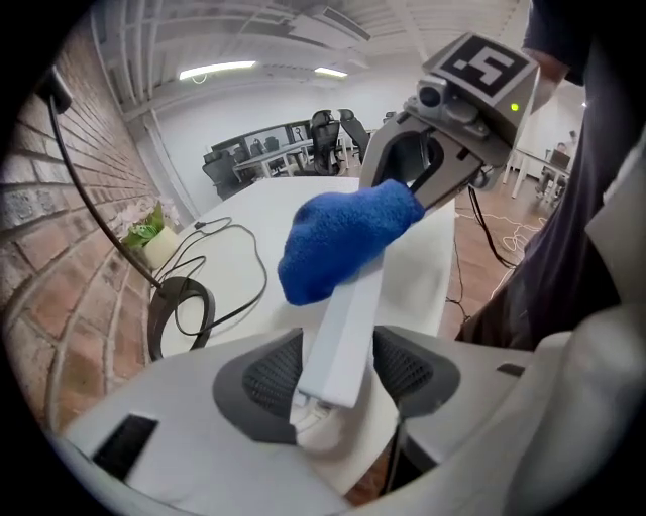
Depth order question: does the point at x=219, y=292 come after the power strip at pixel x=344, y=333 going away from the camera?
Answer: yes
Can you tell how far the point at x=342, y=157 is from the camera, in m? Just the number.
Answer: 3.313
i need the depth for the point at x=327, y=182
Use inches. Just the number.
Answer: 17.4
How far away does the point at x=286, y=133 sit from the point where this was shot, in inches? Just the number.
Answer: 135.4
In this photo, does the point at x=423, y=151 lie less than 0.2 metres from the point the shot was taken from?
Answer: yes
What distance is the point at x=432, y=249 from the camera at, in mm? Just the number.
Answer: 185
